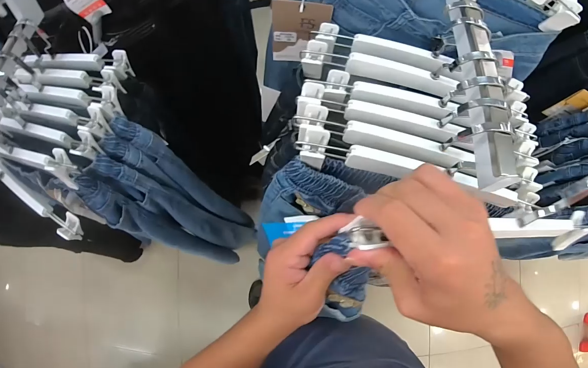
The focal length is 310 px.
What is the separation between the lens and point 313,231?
25.4 cm

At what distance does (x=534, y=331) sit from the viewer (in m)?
0.165

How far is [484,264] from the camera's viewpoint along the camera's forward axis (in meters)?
0.151

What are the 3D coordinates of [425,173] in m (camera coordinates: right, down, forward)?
(0.083, -0.008, 0.185)

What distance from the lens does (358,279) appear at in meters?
0.269

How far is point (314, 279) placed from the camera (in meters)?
0.258

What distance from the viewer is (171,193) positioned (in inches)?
20.67

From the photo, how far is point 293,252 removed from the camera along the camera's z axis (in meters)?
0.259

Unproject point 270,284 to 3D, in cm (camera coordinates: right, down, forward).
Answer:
(-2.4, 9.1, 27.7)

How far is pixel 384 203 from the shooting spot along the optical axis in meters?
0.176

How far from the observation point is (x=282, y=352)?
1.240ft

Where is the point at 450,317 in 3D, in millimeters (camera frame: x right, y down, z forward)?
(91, 79, 155)
